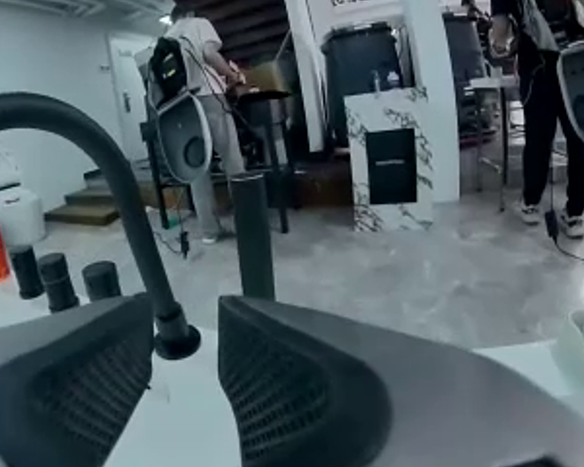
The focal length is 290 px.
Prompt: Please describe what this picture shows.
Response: The picture shows a dark gripper above a white surface beside a black faucet, with people standing in a room with a grey floor, a marble-patterned stand and large dark bins in the background.

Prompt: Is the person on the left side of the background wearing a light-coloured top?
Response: Yes, the person on the left is wearing a light-coloured top.

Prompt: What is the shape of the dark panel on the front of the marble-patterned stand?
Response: An upright rectangle

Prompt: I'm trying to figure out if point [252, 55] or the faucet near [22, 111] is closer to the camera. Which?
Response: the faucet near [22, 111]

